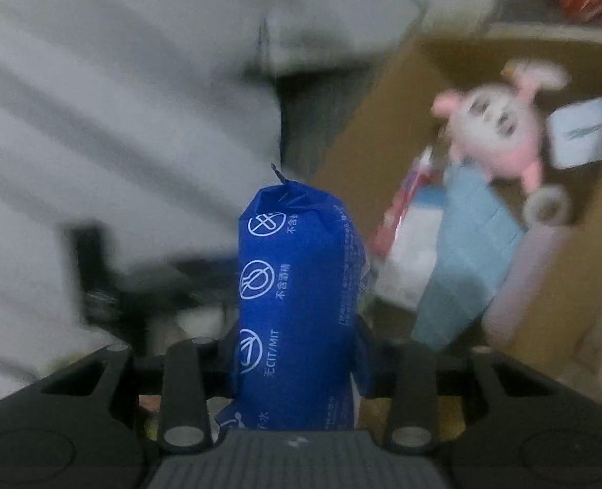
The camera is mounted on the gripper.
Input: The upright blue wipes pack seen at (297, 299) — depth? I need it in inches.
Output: 4.0 in
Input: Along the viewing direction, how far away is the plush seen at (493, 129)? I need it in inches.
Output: 12.8 in
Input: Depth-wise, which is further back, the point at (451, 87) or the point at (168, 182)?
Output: the point at (168, 182)
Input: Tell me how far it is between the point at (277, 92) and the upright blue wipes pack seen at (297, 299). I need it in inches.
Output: 72.7 in
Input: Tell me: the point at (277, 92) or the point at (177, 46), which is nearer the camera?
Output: the point at (177, 46)
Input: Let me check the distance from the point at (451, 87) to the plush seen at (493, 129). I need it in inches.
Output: 5.8 in
